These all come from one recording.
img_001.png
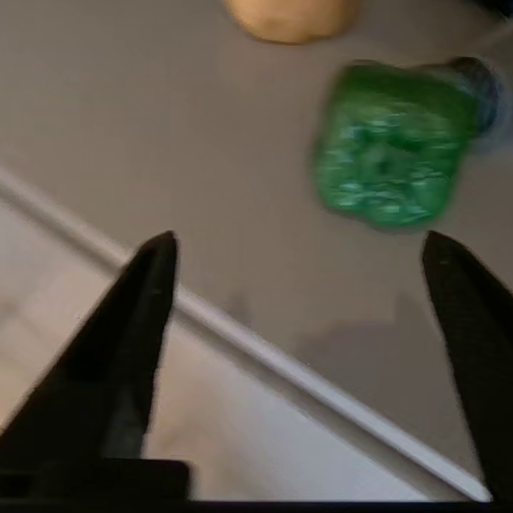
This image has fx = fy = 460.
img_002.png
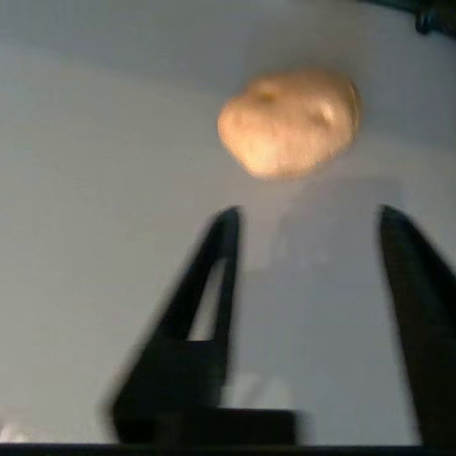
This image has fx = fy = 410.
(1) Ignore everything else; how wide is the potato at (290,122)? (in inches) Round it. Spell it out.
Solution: four inches
